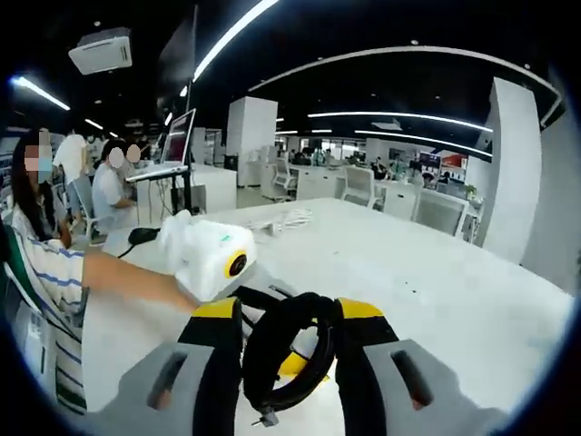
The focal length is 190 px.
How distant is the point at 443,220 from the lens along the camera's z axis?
1.13 meters

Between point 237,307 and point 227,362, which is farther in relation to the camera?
point 237,307

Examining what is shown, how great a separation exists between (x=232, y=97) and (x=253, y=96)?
585 millimetres

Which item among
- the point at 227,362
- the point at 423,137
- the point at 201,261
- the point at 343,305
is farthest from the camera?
the point at 423,137

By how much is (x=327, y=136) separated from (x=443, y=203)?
14.523ft

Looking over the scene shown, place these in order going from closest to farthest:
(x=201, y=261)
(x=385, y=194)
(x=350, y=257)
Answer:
1. (x=201, y=261)
2. (x=350, y=257)
3. (x=385, y=194)

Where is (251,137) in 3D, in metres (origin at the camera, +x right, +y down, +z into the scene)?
(-0.957, -2.037, 4.556)

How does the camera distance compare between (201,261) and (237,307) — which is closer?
(237,307)

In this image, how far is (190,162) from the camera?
695mm

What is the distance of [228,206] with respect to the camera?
90.78 inches

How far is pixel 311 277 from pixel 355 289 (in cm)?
9.6

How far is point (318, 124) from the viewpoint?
16.499 feet

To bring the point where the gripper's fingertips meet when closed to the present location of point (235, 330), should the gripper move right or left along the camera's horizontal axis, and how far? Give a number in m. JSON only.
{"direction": "left", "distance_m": 0.035}

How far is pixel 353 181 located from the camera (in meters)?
2.39

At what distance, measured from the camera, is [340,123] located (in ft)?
15.72

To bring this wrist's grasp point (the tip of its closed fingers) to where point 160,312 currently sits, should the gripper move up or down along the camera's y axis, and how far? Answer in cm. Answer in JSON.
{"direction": "down", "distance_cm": 10.5}

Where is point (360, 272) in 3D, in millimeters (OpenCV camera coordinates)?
(166, 130, 412)

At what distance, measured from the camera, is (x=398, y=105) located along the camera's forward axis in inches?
129.59

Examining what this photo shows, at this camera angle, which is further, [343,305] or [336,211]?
[336,211]

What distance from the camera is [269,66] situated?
279.2cm

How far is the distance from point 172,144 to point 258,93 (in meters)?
4.54

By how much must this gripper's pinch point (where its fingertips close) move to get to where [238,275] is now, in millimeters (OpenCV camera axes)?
(-58, -2, 38)

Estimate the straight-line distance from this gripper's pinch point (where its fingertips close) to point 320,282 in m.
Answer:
0.27

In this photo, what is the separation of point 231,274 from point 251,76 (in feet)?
14.56

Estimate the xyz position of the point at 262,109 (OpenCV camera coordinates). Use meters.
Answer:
(-0.709, -2.879, 4.522)

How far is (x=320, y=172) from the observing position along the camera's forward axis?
3007 millimetres

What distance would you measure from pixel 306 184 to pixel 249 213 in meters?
2.46
